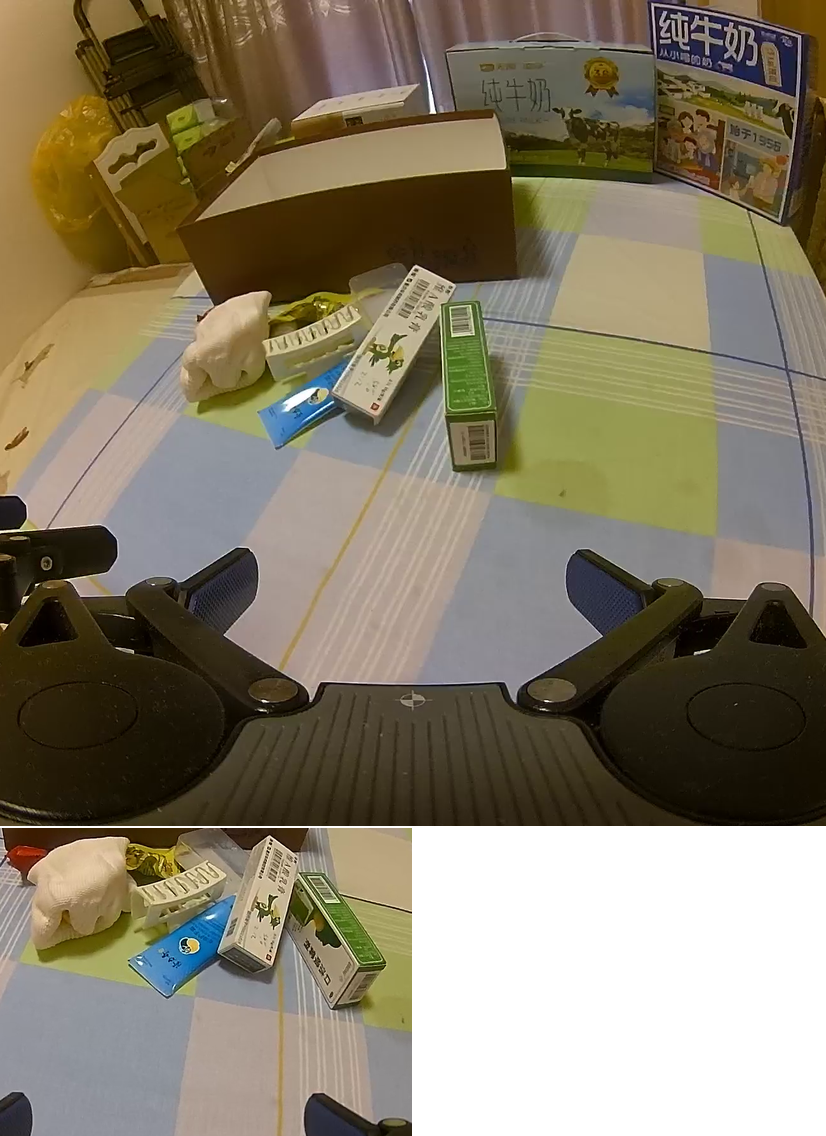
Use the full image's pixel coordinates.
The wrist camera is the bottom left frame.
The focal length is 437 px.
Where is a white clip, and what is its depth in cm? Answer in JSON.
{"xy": [180, 891], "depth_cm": 35.6}
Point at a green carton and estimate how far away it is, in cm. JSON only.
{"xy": [338, 940], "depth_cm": 32.5}
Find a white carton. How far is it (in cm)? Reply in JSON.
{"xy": [259, 906], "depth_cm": 34.9}
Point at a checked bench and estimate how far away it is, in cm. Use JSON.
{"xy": [88, 1042], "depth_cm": 30.6}
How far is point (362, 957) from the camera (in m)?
0.31
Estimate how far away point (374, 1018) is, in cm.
34.6
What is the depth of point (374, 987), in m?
0.37
